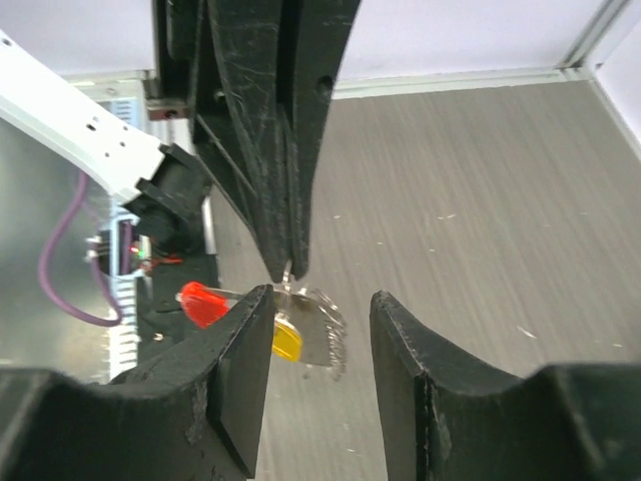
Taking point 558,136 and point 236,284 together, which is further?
point 558,136

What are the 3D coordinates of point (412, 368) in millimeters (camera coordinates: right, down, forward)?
(17, 24, 79)

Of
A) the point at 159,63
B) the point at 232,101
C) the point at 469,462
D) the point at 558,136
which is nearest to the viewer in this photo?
the point at 469,462

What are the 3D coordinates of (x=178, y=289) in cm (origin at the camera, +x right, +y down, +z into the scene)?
(-17.2, 5.9, 53.0)

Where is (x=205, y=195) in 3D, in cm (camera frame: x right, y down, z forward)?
(-12.3, -4.8, 47.0)

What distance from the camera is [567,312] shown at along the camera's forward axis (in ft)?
1.864

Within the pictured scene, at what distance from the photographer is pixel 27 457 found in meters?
0.033

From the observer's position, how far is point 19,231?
0.551 metres

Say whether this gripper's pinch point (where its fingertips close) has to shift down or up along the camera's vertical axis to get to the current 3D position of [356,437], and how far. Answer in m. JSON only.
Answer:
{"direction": "down", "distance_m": 0.198}

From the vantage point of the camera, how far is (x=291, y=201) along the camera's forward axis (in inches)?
6.84

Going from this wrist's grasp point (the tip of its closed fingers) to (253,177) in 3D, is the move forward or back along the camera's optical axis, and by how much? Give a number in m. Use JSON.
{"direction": "forward", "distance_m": 0.022}

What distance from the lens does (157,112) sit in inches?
7.52

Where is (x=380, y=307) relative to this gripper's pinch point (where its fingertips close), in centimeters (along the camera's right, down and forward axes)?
(1.7, 0.0, -2.3)

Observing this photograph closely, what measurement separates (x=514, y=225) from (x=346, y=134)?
28.7 cm

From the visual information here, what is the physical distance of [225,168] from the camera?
203 millimetres

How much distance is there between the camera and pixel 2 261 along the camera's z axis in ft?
1.742

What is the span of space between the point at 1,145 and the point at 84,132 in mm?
318

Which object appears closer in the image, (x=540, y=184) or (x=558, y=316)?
(x=558, y=316)

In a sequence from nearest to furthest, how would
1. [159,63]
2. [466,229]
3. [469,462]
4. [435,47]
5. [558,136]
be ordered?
[469,462], [159,63], [466,229], [558,136], [435,47]

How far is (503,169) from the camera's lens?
0.675 m

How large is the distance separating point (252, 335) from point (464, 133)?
675mm

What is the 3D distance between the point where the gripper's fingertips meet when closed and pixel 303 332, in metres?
0.057

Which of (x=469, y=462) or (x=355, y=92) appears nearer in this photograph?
(x=469, y=462)

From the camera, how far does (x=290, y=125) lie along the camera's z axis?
16.3cm

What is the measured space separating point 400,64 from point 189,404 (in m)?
0.816

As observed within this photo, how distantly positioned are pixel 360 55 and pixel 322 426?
1.958ft

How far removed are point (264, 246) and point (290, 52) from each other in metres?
0.078
